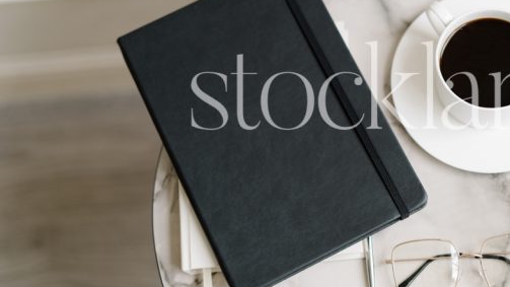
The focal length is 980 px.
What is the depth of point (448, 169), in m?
0.77
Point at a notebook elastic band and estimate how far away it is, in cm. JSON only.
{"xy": [341, 92], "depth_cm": 74.3}
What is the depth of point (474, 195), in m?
0.76
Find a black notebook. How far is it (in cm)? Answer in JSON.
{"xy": [271, 128], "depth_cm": 73.8}
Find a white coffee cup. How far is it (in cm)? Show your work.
Location: (453, 99)
Edges: (439, 1), (501, 125)
Size in pixels = √((501 - 439)² + (125 - 1)²) = 139 px
Real size ≈ 10.5 cm
Distance from the camera = focal length · real size / size in pixels = 980 · 10.5 / 139 = 74.0 cm
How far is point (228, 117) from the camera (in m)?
0.74
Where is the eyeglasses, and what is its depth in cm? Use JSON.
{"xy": [493, 258], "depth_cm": 74.7}
